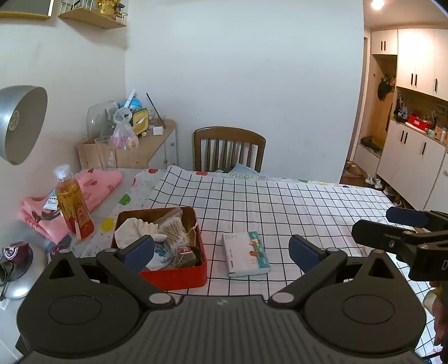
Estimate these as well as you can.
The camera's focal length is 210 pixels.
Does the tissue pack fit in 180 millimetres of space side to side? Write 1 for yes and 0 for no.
1

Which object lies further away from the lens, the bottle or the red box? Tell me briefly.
The bottle, I'd say.

